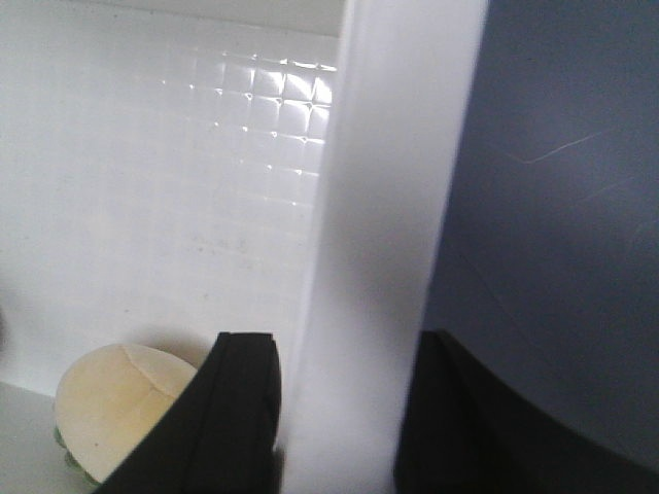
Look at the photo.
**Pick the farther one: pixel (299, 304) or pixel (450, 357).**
Pixel (299, 304)

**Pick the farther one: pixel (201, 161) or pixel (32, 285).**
Pixel (32, 285)

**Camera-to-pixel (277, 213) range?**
About 30.4 cm

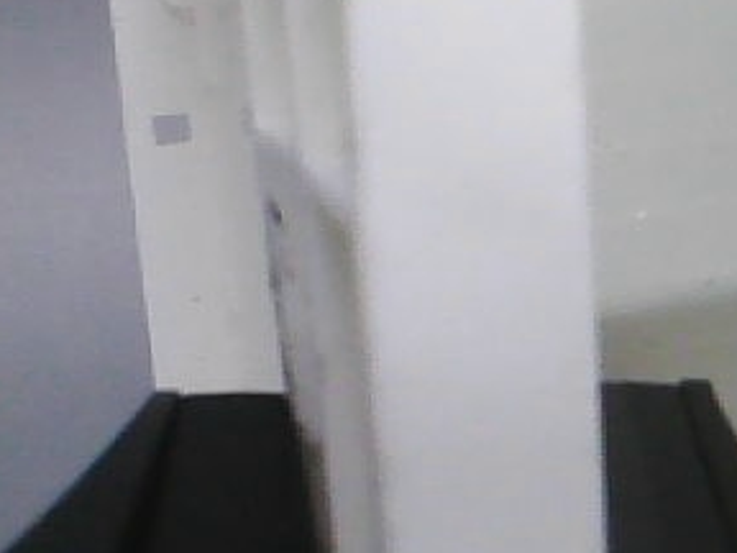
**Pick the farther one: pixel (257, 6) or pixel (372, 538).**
Pixel (257, 6)

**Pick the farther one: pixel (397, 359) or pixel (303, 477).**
Pixel (303, 477)

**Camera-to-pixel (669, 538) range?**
About 8.4 cm

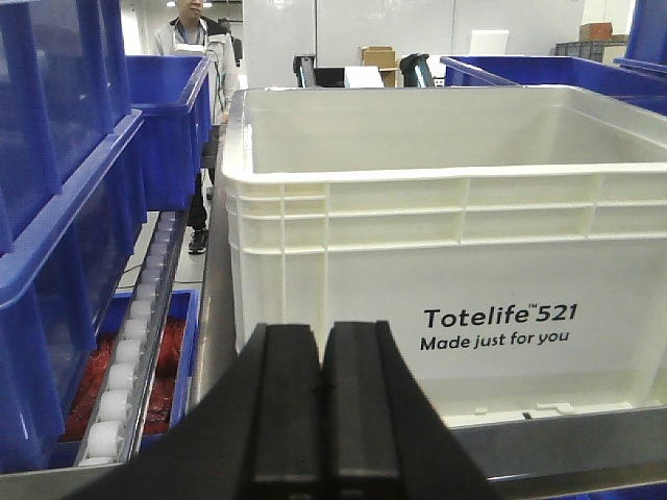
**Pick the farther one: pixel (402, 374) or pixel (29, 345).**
Pixel (29, 345)

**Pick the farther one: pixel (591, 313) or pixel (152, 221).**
Pixel (152, 221)

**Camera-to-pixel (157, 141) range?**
About 74.5 cm

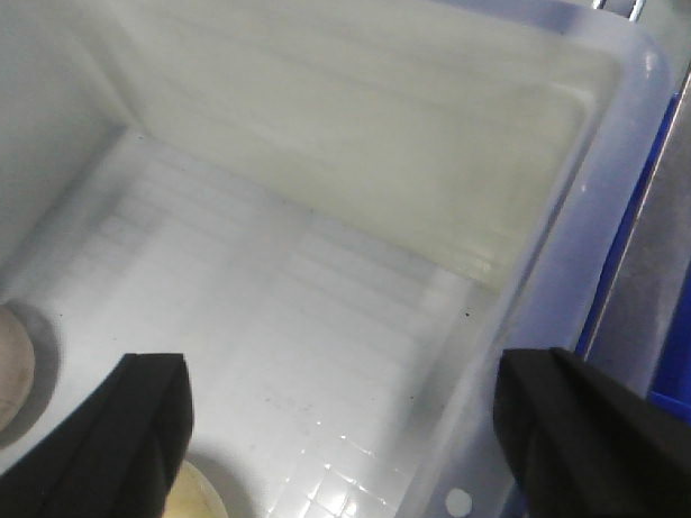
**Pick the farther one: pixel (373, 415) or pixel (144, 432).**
Pixel (373, 415)

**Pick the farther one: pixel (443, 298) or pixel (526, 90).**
Pixel (443, 298)

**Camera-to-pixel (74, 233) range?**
About 42.3 cm

